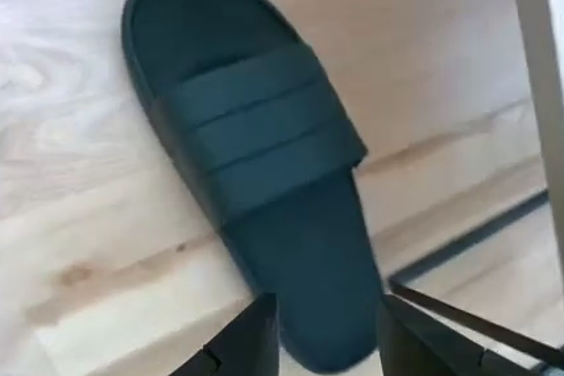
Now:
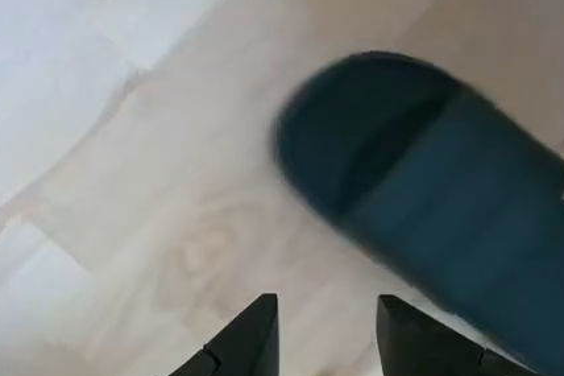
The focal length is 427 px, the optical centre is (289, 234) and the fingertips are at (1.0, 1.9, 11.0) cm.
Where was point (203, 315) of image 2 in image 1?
out of view
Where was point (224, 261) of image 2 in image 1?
[25, 101]
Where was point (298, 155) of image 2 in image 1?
[140, 38]
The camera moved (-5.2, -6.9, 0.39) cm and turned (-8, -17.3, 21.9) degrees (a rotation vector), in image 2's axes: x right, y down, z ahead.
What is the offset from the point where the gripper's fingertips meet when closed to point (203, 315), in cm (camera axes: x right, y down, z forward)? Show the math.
Same point in image 1: out of view, so can't triangulate
Estimated depth ≈ 23.1 cm
Right of the camera = (x − centre x) × depth ÷ focal length = (203 − 289) × 23.1 ÷ 427 = -4.7 cm
Down from the camera = (y − centre y) × depth ÷ focal length = (315 − 234) × 23.1 ÷ 427 = 4.4 cm
Offset = (right, down, depth) − fingertips = (-4.7, 4.4, 23.1) − (1.0, 1.9, 11.0) = (-5.7, 2.5, 12.1) cm
Between the fingers? no
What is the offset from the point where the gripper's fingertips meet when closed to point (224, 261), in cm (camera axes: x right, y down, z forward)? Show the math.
Same point in image 1: (25, 101)
Lens distortion: small
Corrected for the turn = (25, 101) rotated by (8, 17.3, -21.9) degrees = (135, 133)
Shift in y = 133 − 261 = -128 px
Pixels from centre = 133 − 234 = -101 px
Depth = (focal length × move down − pixels from centre × move ahead) ÷ shift = (427 × (-6.9) − (-101) × 0.39) ÷ (-128) = (-2946.3 − (-39.39)) ÷ (-128) = -2906.91 ÷ (-128) = 22.7 cm
Right of the camera = (x − centre x) × depth ÷ focal length = (224 − 289) × 22.7 ÷ 427 = -3.5 cm
Down from the camera = (y − centre y) × depth ÷ focal length = (261 − 234) × 22.7 ÷ 427 = 1.4 cm
Offset = (right, down, depth) − fingertips = (-3.5, 1.4, 22.7) − (1.0, 1.9, 11.0) = (-4.5, -0.5, 11.7) cm
Between the fingers? no
